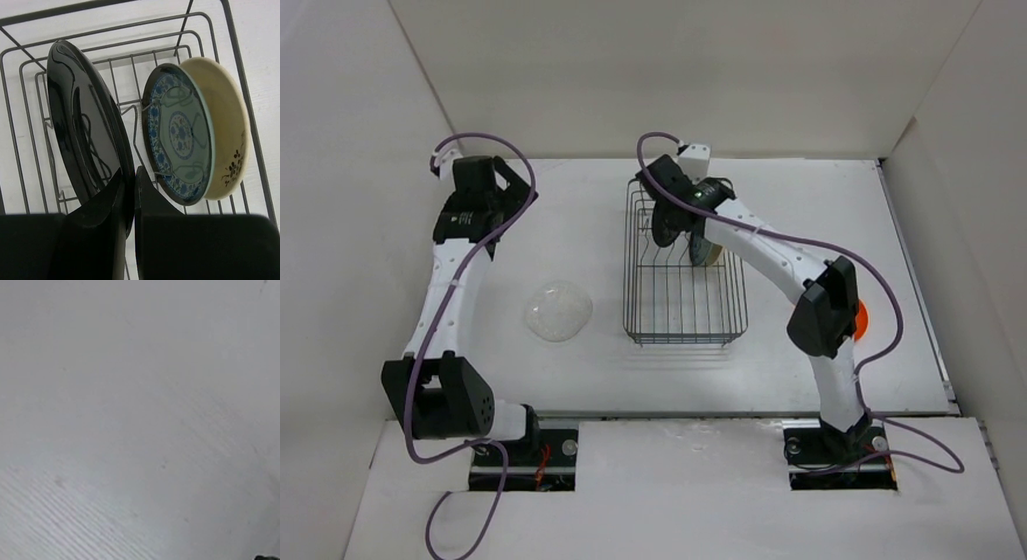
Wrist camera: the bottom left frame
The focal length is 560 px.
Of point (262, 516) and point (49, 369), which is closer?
point (49, 369)

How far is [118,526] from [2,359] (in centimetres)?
13.8

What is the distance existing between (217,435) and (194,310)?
0.095m

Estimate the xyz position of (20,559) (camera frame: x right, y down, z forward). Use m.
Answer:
(-0.078, 0.091, 0.358)

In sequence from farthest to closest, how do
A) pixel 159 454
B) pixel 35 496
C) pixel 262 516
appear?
pixel 262 516 → pixel 159 454 → pixel 35 496

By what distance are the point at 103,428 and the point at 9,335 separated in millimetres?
89

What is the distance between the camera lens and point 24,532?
36.1cm

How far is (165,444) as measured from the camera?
0.418m

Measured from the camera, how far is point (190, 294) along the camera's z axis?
1.452 feet

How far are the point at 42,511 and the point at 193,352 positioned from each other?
16.7 centimetres

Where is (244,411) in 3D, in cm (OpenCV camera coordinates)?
(8.2, -0.6, 45.5)

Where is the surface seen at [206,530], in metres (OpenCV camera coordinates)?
(0.050, 0.085, 0.427)

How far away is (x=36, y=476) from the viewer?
0.370 m

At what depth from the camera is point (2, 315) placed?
37.3cm

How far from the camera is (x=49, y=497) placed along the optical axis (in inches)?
14.64

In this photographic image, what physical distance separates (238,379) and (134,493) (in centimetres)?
12.8

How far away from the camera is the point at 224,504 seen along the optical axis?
1.434ft

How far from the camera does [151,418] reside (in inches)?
16.34

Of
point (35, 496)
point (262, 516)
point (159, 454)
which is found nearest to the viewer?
point (35, 496)

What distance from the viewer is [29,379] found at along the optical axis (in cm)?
37.5

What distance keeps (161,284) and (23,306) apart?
0.353ft

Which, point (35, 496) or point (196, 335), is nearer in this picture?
point (35, 496)
